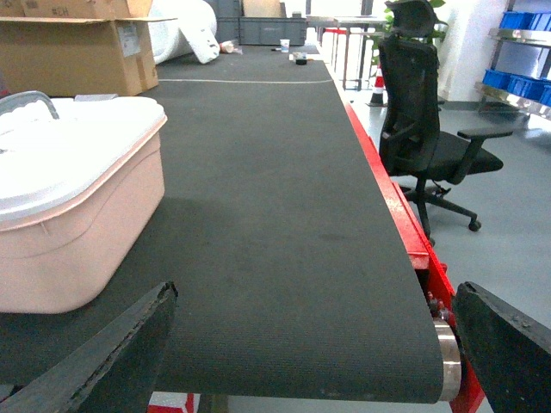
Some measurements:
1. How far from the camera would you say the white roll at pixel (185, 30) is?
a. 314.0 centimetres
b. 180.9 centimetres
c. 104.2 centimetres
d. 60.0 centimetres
b. 180.9 centimetres
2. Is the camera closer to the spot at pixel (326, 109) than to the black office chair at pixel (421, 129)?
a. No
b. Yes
b. Yes
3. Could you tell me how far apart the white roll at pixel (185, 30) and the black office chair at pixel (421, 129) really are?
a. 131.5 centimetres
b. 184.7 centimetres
a. 131.5 centimetres
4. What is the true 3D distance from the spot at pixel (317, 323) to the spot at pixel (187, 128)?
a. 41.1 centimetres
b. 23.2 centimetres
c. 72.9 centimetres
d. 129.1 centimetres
c. 72.9 centimetres
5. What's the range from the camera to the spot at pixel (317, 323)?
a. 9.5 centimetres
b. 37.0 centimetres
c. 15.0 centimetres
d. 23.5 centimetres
b. 37.0 centimetres
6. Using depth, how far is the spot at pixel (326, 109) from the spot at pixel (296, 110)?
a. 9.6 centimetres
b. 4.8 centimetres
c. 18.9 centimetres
a. 9.6 centimetres
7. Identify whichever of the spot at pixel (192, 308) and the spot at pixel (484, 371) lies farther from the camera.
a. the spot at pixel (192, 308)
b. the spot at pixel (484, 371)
a. the spot at pixel (192, 308)
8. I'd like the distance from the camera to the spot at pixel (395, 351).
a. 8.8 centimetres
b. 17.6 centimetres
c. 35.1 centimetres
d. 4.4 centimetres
c. 35.1 centimetres
